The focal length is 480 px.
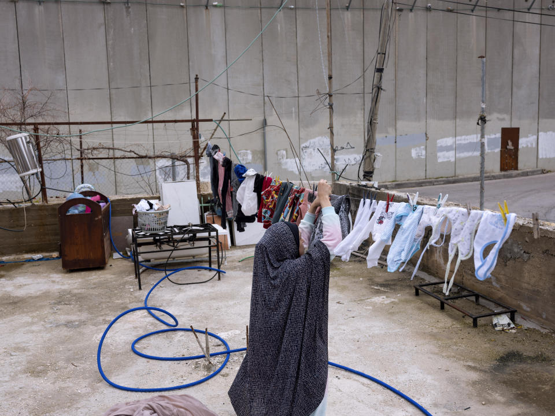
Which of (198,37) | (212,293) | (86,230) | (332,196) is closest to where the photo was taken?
(332,196)

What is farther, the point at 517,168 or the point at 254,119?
the point at 517,168

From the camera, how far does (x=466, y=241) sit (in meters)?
3.81

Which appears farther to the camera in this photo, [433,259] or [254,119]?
[254,119]

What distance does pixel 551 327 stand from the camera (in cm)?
511

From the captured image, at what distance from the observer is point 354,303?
6434 millimetres

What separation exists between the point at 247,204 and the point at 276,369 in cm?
376

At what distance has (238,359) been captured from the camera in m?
4.89

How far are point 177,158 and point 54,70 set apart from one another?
6.30 metres

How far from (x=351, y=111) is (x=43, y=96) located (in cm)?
1017

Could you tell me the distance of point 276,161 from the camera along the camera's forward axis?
661 inches

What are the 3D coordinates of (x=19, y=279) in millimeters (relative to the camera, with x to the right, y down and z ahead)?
(-4291, 1199, 8062)

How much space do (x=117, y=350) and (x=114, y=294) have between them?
2113 millimetres

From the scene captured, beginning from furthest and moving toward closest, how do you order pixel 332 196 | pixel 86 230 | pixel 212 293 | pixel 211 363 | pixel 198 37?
pixel 198 37, pixel 86 230, pixel 212 293, pixel 211 363, pixel 332 196

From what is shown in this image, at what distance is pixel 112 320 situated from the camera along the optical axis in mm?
6102

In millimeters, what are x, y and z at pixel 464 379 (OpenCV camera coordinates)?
(1680, 1540, 4348)

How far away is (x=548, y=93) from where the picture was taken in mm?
20469

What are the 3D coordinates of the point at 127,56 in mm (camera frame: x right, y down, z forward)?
(-4655, -4691, 15016)

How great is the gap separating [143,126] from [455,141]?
12.1 metres

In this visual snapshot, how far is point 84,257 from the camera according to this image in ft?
27.8

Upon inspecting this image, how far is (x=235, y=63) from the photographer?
15844 mm

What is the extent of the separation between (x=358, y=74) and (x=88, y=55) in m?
9.03

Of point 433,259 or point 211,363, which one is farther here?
point 433,259
